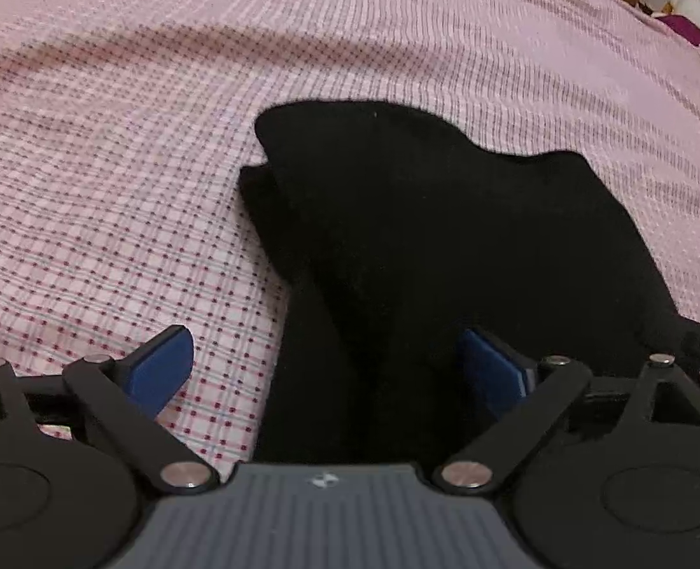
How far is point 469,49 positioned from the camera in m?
0.41

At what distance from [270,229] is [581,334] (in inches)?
5.65

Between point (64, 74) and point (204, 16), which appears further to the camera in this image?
point (204, 16)

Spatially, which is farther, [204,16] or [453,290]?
[204,16]

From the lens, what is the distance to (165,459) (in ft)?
0.22

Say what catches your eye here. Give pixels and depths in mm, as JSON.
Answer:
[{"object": "black garment", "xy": [429, 230], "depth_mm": 180}, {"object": "pink checked bedspread", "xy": [73, 90], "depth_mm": 239}]

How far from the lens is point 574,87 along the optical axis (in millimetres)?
454

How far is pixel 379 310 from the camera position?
0.525 feet

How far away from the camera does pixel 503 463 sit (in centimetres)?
6.8

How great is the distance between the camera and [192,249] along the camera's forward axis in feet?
0.67

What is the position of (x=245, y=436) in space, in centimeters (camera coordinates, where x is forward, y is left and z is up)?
(16.1, 3.6, -5.5)

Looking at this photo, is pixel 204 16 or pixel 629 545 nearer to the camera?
pixel 629 545

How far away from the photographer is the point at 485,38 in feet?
1.52

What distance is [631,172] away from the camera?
396mm

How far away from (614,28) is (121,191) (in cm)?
102.8

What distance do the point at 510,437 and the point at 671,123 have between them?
69.0 cm

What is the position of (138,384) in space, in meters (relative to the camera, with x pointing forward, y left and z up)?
(0.107, 0.051, -0.025)
